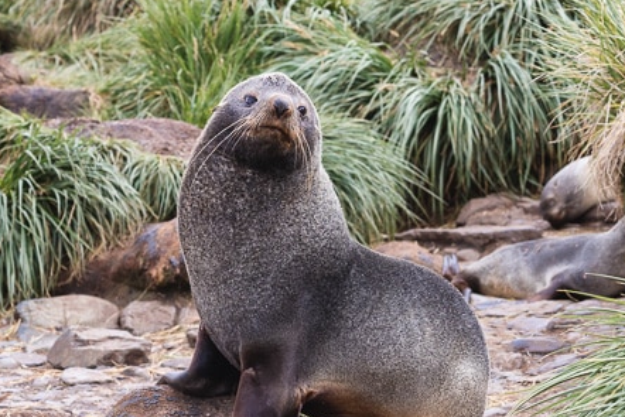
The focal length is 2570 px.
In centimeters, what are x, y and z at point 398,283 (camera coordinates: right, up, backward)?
(26, -23, -785)

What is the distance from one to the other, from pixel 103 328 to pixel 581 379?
6762 millimetres

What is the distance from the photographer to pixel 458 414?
26.2 ft

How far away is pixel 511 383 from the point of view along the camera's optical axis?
10732mm

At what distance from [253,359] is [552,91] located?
33.4ft

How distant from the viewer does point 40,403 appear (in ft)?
36.1

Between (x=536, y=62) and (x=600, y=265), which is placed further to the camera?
(x=536, y=62)

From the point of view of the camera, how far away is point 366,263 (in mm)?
7849

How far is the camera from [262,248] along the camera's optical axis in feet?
24.8

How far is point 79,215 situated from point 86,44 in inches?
276

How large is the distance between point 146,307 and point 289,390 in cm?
685

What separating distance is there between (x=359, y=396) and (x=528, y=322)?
5249 millimetres

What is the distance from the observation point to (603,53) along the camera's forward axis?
11.8 metres

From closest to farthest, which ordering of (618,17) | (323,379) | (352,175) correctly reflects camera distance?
(323,379)
(618,17)
(352,175)

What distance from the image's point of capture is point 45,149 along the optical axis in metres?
15.3

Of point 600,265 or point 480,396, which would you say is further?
point 600,265

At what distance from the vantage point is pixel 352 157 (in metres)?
16.1

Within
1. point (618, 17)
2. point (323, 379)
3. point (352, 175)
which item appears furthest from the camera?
point (352, 175)

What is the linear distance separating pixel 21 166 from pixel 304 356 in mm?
7861

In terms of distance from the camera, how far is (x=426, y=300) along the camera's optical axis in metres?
7.90

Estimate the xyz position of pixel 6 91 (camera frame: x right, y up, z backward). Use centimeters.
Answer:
(-220, 84, -1850)

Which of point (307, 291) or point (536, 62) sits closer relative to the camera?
point (307, 291)

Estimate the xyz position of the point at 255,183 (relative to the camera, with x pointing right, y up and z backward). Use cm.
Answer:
(-17, 8, -760)
